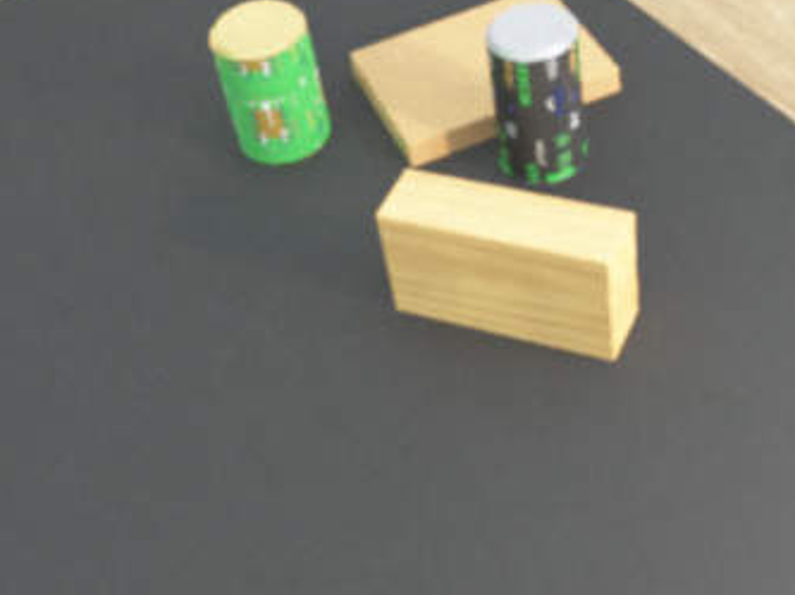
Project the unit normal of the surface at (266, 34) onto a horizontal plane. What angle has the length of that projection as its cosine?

89°

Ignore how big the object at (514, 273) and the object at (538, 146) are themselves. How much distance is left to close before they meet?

9.8 centimeters

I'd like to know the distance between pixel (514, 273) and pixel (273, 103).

27.2 centimeters

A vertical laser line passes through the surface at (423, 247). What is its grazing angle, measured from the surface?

0°

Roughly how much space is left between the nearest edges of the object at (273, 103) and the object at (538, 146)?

14.5 centimeters

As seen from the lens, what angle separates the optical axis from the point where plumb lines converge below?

45°

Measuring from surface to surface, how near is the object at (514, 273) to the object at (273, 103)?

16.0 centimeters

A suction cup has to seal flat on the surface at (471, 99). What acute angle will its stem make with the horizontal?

90°

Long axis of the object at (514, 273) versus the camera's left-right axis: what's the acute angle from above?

25°

